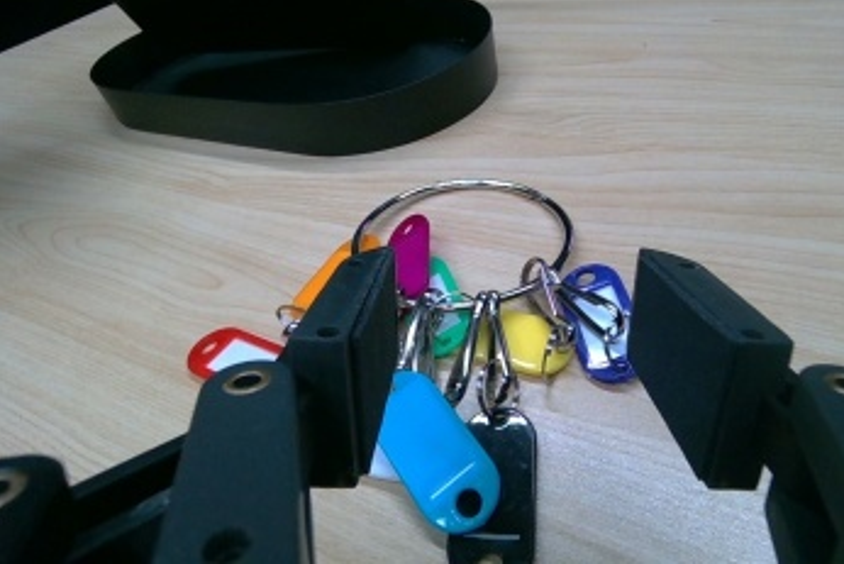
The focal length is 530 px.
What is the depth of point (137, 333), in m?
0.206
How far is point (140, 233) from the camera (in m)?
0.257
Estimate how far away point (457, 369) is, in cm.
16.2
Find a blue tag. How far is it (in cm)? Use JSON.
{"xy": [440, 460], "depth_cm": 13.7}
